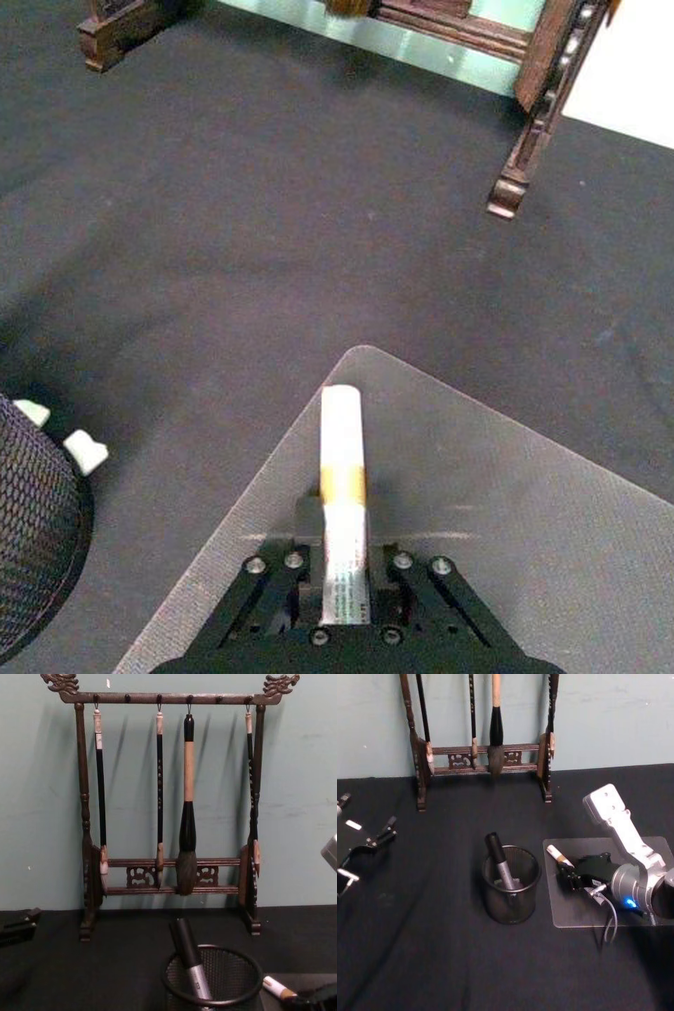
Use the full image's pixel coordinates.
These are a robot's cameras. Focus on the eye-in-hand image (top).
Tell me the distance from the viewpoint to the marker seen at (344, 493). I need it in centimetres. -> 15.8 cm
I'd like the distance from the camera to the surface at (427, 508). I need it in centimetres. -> 18.6 cm
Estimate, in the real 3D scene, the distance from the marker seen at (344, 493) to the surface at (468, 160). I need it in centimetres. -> 20.0 cm
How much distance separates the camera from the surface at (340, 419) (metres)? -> 0.191 m
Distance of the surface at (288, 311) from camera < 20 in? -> yes
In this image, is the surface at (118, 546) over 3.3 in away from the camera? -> yes
